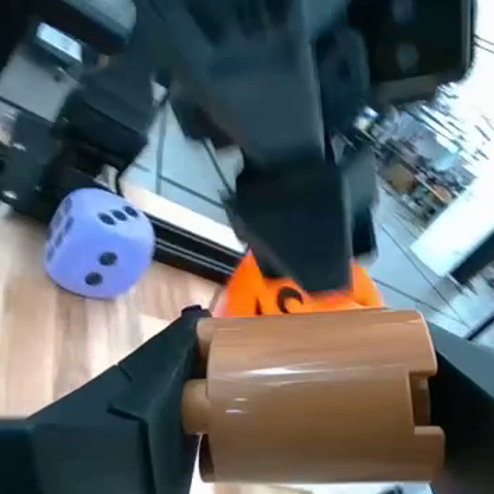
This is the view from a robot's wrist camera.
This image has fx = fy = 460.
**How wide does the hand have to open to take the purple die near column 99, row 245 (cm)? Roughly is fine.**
10 centimetres

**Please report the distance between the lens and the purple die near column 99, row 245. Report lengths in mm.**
410 millimetres

